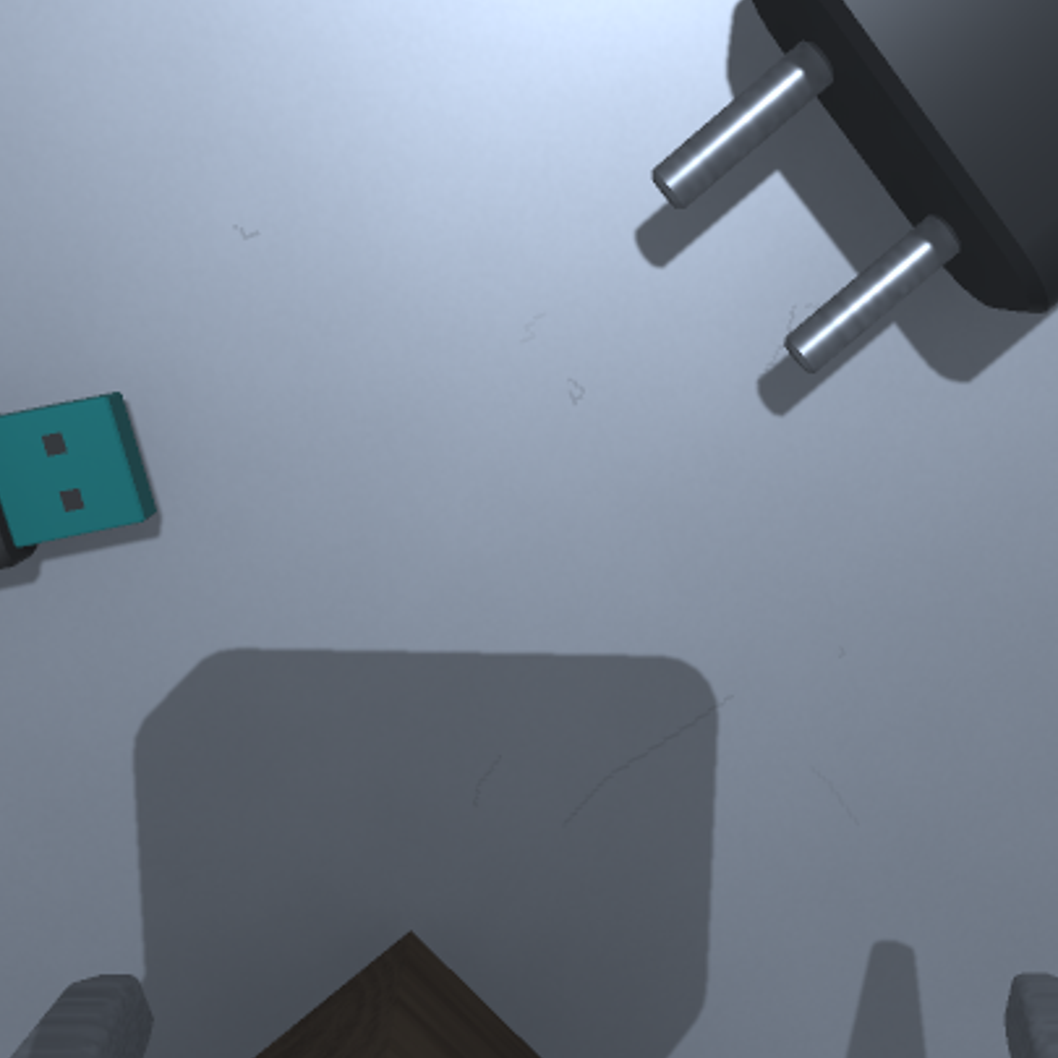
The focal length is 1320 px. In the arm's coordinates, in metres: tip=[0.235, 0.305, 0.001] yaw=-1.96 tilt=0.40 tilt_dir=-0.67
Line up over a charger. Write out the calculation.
Charger: at (1033, 90)
Where the gripper would land: (570, 829)
Error right in the image ≈ 0.039 m
Error up in the image ≈ 0.073 m
Image right, in the arm's axes = (cos(yaw), sin(yaw)) = (cos(-1.96), sin(-1.96)) = (-0.379, -0.925)
Image up, in the arm's axes = (-sin(yaw), cos(yaw)) = (0.925, -0.379)
Move = error right × image right + error up × image up = 0.039 × (-0.379, -0.925) + 0.073 × (0.925, -0.379) = (0.053, -0.064) m
Goal = tip + move = (0.235, 0.305) + (0.053, -0.064) = (0.288, 0.241) m
Length of the move = √(0.053² + (-0.064)²) = 0.083 m
Lined up to begin with (within 0.02 m)? 0.083 ≥ 0.02, so no
